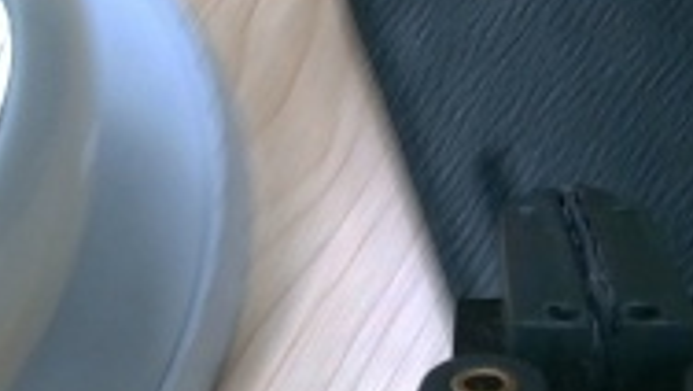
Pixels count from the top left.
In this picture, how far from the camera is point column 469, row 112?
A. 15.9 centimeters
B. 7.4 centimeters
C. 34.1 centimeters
A
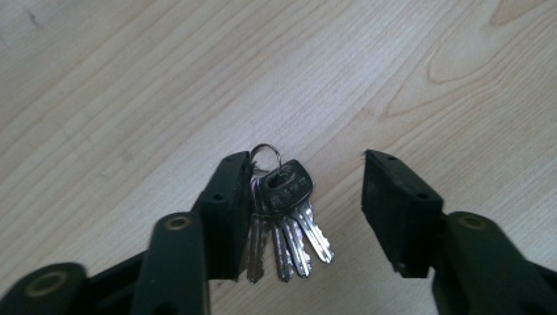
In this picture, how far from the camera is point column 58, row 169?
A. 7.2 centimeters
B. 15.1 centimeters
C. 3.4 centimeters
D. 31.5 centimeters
B
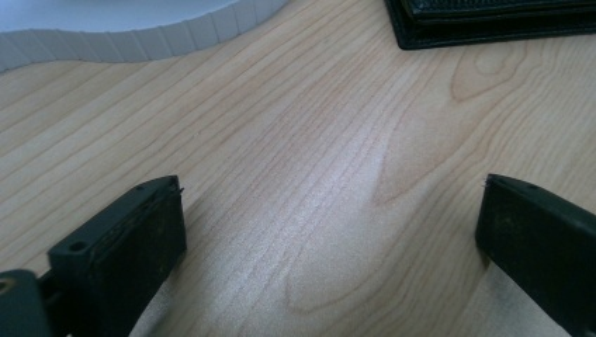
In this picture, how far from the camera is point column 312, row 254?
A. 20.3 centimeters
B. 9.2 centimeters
B
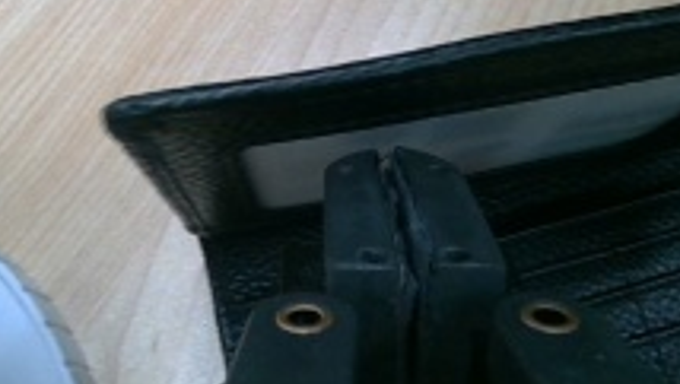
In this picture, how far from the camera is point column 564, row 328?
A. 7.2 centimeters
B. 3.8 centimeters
A
